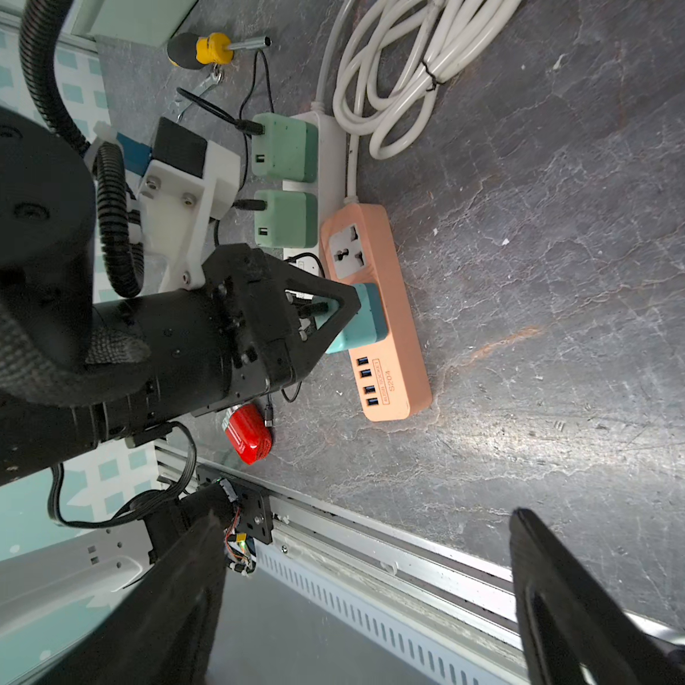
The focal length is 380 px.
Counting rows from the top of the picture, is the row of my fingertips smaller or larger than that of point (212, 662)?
Smaller
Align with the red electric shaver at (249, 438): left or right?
Left
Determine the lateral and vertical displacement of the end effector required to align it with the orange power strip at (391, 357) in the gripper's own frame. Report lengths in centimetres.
2.0 cm to the right, 5.6 cm down
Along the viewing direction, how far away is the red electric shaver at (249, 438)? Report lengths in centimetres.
About 45.9 cm
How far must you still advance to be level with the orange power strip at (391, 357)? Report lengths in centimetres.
About 18.8 cm
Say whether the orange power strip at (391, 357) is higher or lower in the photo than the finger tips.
Higher
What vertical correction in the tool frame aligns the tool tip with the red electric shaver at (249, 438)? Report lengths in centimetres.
22.3 cm down
